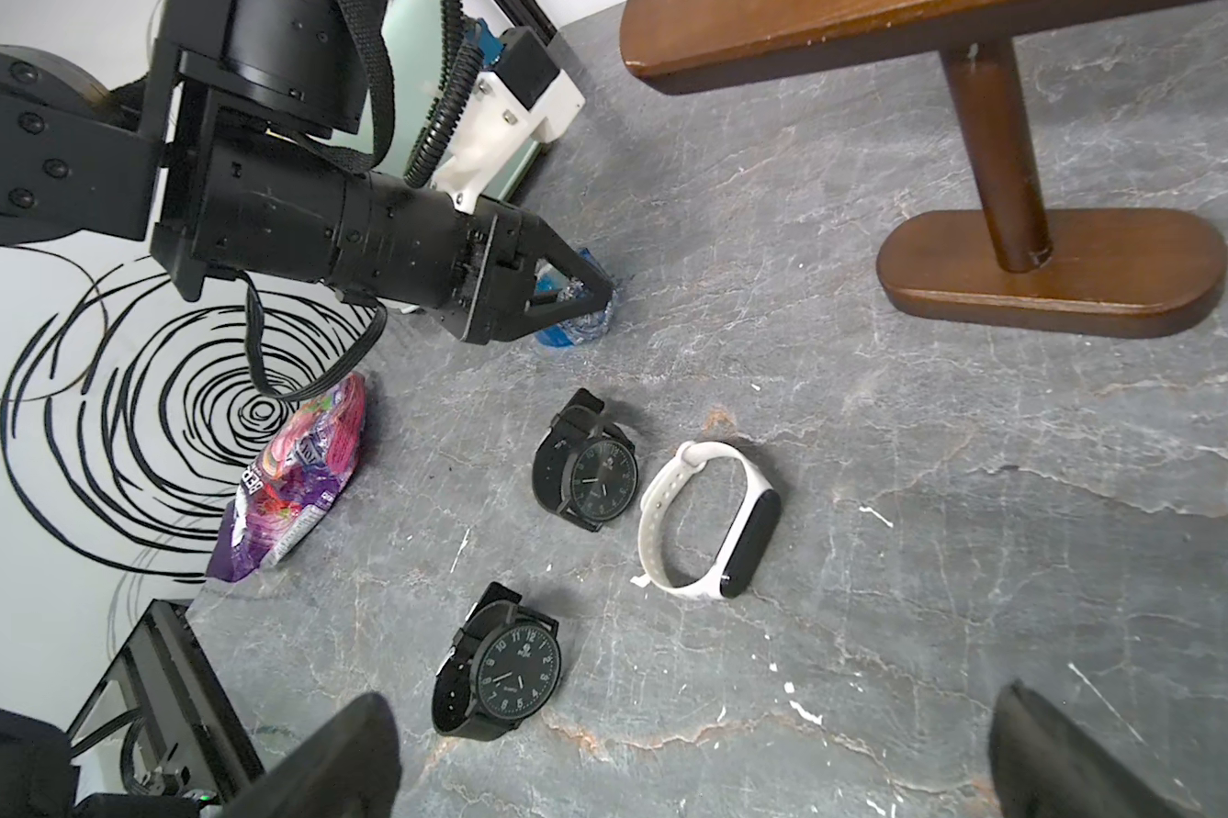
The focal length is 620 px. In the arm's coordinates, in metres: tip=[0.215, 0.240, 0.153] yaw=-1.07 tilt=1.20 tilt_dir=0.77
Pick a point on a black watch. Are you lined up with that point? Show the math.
Black watch: at (585, 460)
Where the gripper would land if lowered vertically: (966, 799)
Gap right in the image ~ -0.138 m
Gap up in the image ~ 0.133 m
Image right, in the arm's axes = (cos(yaw), sin(yaw)) = (cos(-1.07), sin(-1.07)) = (0.480, -0.877)
Image up, in the arm's axes = (-sin(yaw), cos(yaw)) = (0.877, 0.480)
Move = gap right * image right + gap up * image up = -0.138 * (0.480, -0.877) + 0.133 * (0.877, 0.480) = (0.050, 0.185) m
Target = tip + move = (0.215, 0.240) + (0.050, 0.185) = (0.265, 0.425) m
Length of the move = sqrt(0.050**2 + 0.185**2) = 0.192 m
Lined up (within 0.02 m)? 0.192 >= 0.02, so no
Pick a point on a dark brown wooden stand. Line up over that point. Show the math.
Dark brown wooden stand: at (1106, 273)
Where the gripper would land if lowered vertically: (966, 799)
Gap right in the image ~ 0.091 m
Gap up in the image ~ 0.150 m
Image right, in the arm's axes = (cos(yaw), sin(yaw)) = (cos(-1.07), sin(-1.07)) = (0.480, -0.877)
Image up, in the arm's axes = (-sin(yaw), cos(yaw)) = (0.877, 0.480)
Move = gap right * image right + gap up * image up = 0.091 * (0.480, -0.877) + 0.150 * (0.877, 0.480) = (0.175, -0.008) m
Target = tip + move = (0.215, 0.240) + (0.175, -0.008) = (0.390, 0.232) m
Length of the move = sqrt(0.175**2 + (-0.008)**2) = 0.175 m
Lined up already (within 0.02 m)? 0.175 >= 0.02, so no
